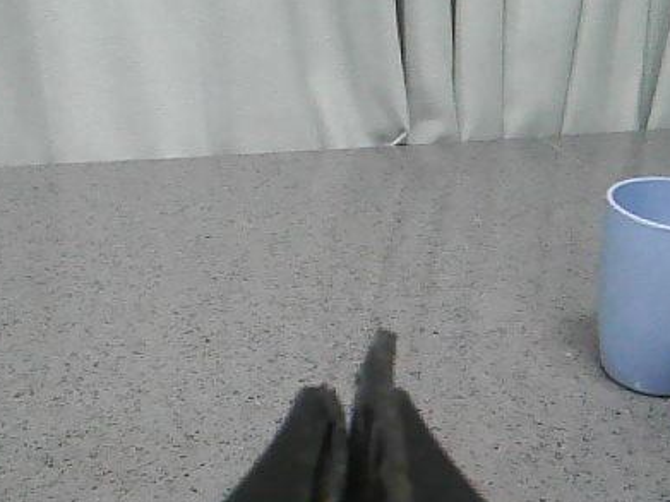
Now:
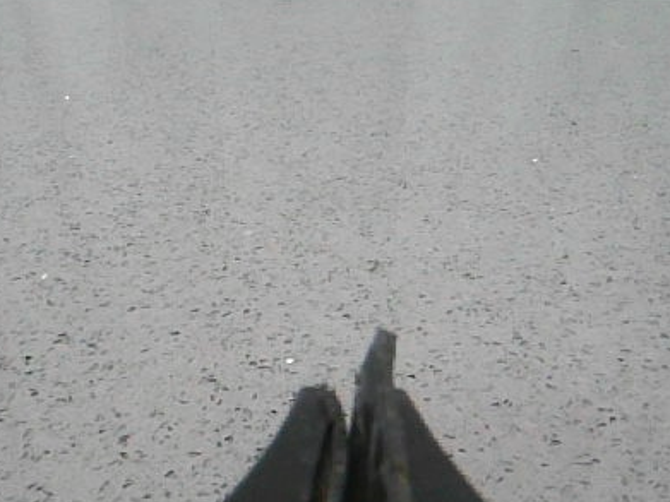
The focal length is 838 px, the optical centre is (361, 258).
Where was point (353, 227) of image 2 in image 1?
out of view
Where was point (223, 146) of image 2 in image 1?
out of view
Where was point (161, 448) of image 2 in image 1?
out of view
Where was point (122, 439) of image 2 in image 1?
out of view
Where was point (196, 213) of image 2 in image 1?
out of view
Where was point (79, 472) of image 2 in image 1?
out of view
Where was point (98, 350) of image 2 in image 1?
out of view
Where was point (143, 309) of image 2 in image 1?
out of view
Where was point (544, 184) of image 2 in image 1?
[180, 428]
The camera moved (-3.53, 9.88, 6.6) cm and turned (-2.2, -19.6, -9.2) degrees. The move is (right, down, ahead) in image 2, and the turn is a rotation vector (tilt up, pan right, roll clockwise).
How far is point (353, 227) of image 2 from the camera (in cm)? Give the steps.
Same point in image 1: out of view, so can't triangulate
Depth by eye ≈ 33.1 cm
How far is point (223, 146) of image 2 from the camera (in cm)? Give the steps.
Same point in image 1: out of view, so can't triangulate
Depth by eye ≈ 40.4 cm
